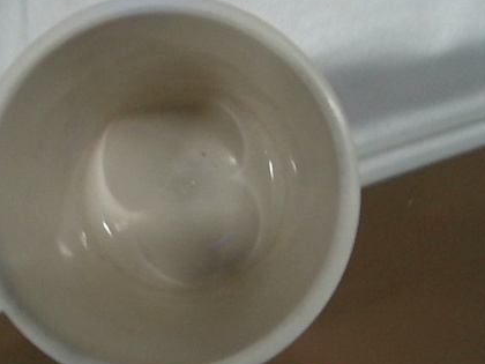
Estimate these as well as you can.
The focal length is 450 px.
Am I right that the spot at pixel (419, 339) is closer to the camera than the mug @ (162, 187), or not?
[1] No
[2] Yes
1
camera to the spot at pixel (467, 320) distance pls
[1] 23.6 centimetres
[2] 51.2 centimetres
1
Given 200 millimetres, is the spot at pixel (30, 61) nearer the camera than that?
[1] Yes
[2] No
1
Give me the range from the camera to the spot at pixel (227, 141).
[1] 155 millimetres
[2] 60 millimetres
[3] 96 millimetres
1
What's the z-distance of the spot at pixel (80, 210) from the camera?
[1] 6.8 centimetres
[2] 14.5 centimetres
2
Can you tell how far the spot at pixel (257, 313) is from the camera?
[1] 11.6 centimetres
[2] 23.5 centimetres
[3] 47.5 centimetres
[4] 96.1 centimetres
1
